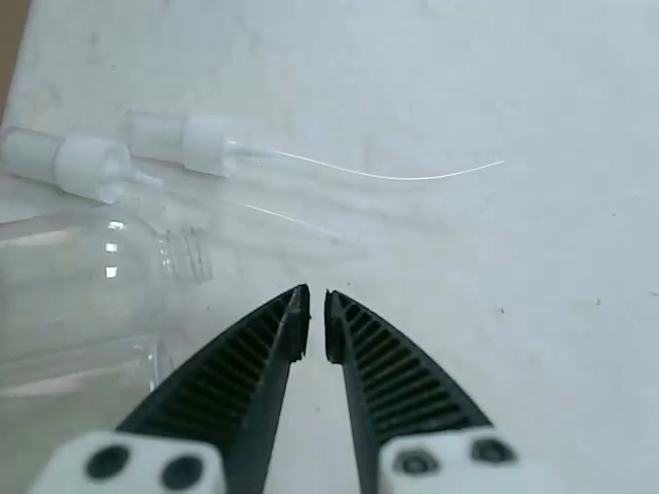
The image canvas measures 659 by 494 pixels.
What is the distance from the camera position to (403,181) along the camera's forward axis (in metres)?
0.219

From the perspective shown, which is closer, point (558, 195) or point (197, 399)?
point (197, 399)

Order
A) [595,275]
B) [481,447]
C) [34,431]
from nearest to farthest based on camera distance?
[481,447], [34,431], [595,275]

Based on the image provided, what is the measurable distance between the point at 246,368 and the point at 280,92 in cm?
16.5

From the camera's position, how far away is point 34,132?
0.197 meters

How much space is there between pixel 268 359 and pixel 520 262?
145 millimetres

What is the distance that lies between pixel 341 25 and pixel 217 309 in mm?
167

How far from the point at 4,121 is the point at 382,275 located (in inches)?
7.01

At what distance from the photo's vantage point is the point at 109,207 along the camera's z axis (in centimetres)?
19.3

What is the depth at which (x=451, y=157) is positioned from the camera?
229 millimetres

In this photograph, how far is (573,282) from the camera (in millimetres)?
212

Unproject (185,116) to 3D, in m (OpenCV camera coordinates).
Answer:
(-0.070, -0.059, 0.212)

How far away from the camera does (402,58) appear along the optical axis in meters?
0.250

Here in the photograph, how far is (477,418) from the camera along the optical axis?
0.087 meters

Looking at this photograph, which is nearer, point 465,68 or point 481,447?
point 481,447

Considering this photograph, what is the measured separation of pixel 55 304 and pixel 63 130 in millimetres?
80

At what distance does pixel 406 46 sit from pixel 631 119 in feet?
0.429

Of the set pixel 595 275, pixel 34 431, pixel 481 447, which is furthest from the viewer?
pixel 595 275

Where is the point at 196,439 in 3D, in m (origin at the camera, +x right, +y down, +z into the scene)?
(-0.025, 0.033, 0.081)

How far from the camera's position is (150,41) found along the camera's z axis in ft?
0.762

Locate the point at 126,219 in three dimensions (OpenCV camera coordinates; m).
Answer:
(-0.088, -0.011, 0.191)

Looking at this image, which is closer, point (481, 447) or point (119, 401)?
point (481, 447)

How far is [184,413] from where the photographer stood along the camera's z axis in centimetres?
8.7
